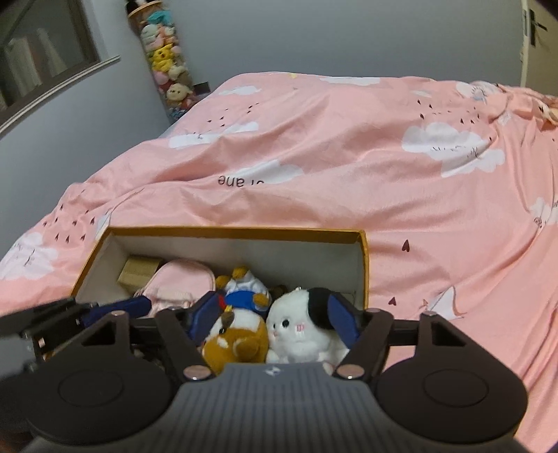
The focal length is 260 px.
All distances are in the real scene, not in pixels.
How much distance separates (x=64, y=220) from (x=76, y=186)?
0.308 ft

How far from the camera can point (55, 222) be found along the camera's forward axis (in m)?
0.439

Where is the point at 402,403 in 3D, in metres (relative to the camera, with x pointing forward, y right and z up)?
(0.043, 0.028, -0.037)

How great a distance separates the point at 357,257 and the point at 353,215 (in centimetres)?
11.6

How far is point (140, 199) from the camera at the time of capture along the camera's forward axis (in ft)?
1.329

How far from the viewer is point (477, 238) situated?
27.8cm

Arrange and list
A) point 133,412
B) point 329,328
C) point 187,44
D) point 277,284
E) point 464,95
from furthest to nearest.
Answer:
point 187,44 → point 464,95 → point 277,284 → point 329,328 → point 133,412

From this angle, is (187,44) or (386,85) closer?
(386,85)

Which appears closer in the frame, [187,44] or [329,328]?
[329,328]

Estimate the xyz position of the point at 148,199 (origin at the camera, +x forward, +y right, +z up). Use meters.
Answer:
(0.407, -0.216, 0.061)

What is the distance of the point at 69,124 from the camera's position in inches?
41.27

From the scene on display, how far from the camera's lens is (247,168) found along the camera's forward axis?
452 millimetres

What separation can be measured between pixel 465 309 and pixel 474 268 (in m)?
0.067

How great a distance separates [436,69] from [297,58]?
0.934 metres

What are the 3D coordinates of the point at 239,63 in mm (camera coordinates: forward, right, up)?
(1578, -258, 1233)

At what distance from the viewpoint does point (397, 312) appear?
259 millimetres

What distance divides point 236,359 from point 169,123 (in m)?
2.156

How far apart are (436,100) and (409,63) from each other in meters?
1.167

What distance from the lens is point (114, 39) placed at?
1.149 m

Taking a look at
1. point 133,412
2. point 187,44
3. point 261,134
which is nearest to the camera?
point 133,412

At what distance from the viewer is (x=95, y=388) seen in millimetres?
42

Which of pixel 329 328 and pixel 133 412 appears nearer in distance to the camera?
pixel 133 412

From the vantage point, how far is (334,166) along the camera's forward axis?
407mm
